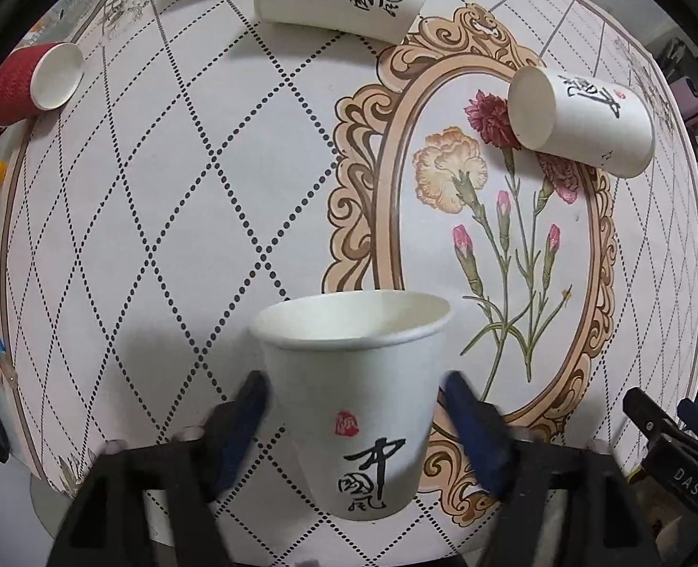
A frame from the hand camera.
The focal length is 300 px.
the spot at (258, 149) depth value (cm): 14
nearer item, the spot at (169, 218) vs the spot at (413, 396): spot at (413, 396)
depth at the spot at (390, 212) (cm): 15
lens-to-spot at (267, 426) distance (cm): 14
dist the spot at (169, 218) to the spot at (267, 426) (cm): 13
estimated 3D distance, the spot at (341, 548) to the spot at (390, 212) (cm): 22
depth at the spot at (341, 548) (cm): 15
